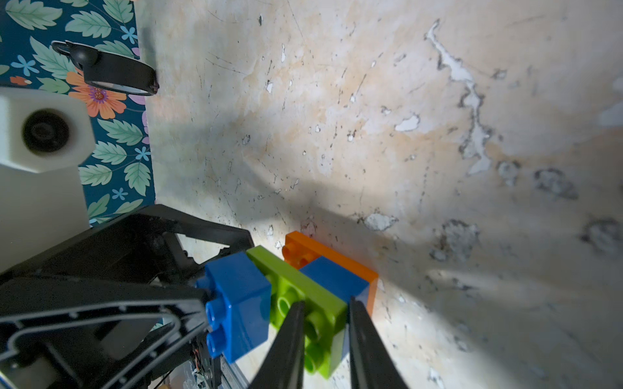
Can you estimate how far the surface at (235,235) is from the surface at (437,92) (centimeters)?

13

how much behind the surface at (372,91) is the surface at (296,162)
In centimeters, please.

4

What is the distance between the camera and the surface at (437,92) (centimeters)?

8

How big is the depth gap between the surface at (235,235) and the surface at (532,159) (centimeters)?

7

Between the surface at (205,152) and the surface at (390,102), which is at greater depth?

surface at (205,152)

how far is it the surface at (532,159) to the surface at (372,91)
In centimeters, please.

6

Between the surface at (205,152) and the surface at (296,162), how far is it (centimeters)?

16

